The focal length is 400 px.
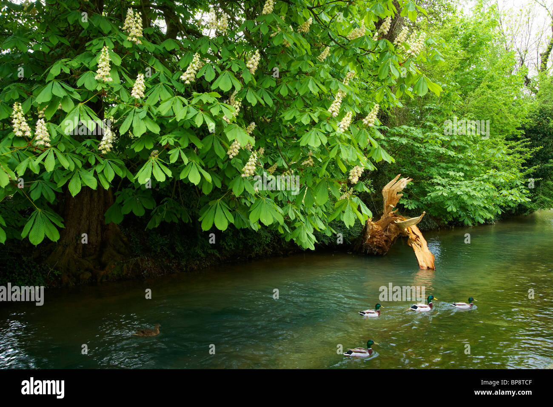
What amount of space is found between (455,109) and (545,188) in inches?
475

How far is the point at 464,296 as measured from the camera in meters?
8.80

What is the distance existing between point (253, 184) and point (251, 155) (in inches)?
12.9

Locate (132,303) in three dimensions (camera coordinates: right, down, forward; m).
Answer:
(-2.96, 2.04, 8.14)

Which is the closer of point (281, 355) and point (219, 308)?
point (281, 355)

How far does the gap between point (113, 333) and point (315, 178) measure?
447cm

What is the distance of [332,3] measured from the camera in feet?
18.6

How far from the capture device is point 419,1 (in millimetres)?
12641

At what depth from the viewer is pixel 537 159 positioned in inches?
931

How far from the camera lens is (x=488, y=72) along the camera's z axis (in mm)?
18062

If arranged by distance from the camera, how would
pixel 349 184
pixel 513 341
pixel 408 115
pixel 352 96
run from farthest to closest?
1. pixel 408 115
2. pixel 349 184
3. pixel 513 341
4. pixel 352 96

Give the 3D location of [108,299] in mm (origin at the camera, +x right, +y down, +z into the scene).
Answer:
(-3511, 2016, 8320)

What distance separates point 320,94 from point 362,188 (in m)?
1.87

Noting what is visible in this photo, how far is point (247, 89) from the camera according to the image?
4.74 m

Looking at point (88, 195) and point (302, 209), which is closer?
point (302, 209)

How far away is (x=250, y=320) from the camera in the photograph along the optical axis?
728cm

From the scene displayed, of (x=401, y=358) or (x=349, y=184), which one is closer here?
(x=401, y=358)

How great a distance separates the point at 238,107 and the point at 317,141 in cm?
127

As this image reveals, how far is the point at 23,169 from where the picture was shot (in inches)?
143

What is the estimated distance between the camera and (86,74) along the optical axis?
406 cm

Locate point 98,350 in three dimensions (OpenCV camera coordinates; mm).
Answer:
(-2651, 2188, 5922)

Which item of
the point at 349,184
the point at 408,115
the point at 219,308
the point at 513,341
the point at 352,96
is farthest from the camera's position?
the point at 408,115

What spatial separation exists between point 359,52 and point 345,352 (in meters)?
4.24
